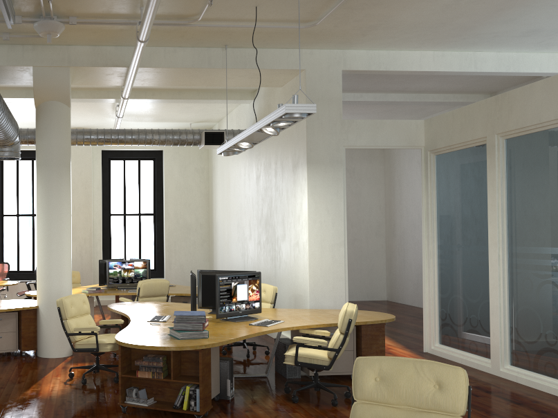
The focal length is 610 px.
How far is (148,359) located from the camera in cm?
573

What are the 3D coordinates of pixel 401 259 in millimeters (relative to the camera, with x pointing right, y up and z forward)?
(2947, -1270, 16440)

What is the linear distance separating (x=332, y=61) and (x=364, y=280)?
28.4 ft

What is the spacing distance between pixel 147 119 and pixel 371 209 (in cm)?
654

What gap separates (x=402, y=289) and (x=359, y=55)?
8.25 metres

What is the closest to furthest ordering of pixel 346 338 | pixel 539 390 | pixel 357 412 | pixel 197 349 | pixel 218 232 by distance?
pixel 357 412 → pixel 197 349 → pixel 346 338 → pixel 539 390 → pixel 218 232

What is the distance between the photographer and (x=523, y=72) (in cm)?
1037

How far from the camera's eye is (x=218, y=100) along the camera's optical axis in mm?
11690

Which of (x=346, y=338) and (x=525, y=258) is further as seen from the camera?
(x=525, y=258)

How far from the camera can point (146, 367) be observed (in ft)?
18.8

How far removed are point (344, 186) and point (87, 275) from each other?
25.6 ft

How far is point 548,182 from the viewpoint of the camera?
25.0ft

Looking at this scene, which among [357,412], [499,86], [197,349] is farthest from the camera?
[499,86]

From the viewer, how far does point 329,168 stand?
9.34 m

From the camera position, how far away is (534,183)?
7815 millimetres

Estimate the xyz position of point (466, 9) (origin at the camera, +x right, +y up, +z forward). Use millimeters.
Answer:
(2172, 2397, 8189)

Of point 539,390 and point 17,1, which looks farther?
point 539,390

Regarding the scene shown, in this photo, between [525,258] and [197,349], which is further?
[525,258]

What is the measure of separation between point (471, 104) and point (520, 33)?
1406mm

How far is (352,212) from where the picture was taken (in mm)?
16963

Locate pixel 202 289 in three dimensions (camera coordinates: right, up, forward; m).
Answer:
(-0.97, -1.05, 7.93)

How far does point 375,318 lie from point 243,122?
19.6ft

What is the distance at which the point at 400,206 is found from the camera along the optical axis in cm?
1649
